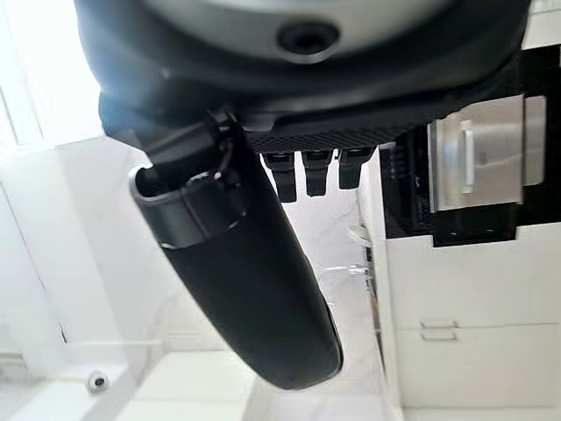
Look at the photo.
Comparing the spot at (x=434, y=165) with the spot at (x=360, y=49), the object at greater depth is the spot at (x=434, y=165).
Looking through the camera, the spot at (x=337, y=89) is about 2.1 inches away.
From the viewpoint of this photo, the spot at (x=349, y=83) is 2.1 inches away.
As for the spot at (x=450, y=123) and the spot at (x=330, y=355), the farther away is the spot at (x=450, y=123).
